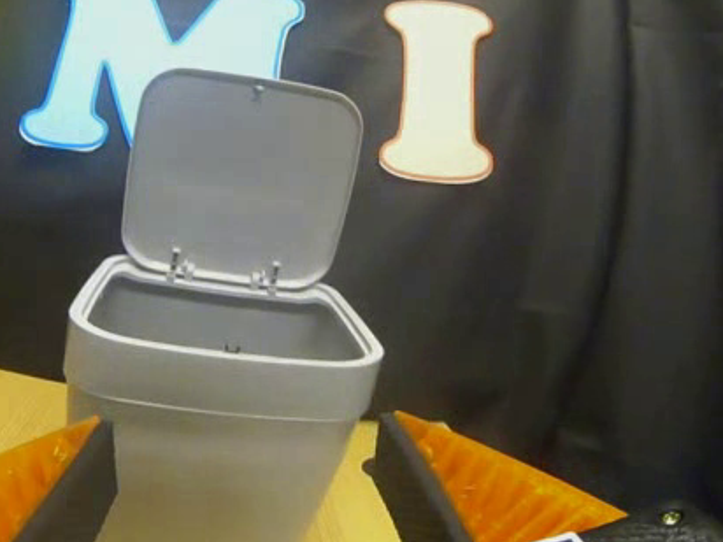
### Which of the spot at column 218, row 221 and the spot at column 583, row 351 is the camera farther from?
spot at column 583, row 351

### camera to the spot at column 225, row 137 distance pls
Give it in cm.
44.4

### Could you estimate how far the spot at column 471, row 11 is from the camera? Give it in cm.
75.0

### How distant is the spot at column 583, row 514 from the spot at column 471, row 11? Give it in cm.
82.0

### Would you say the spot at column 583, row 514 is behind the spot at column 97, row 306, depth-wise, from the camera's view?
no

### Estimate the distance that separates the spot at column 218, row 221 and the spot at column 225, row 137. Give it in cm.
8.5

### distance from camera to the spot at column 155, row 64? Give it in cm.
63.4

### How far would I have to move to get from the spot at column 97, row 306 to the spot at column 155, row 64 in a straight line? Give it in cm.
42.8

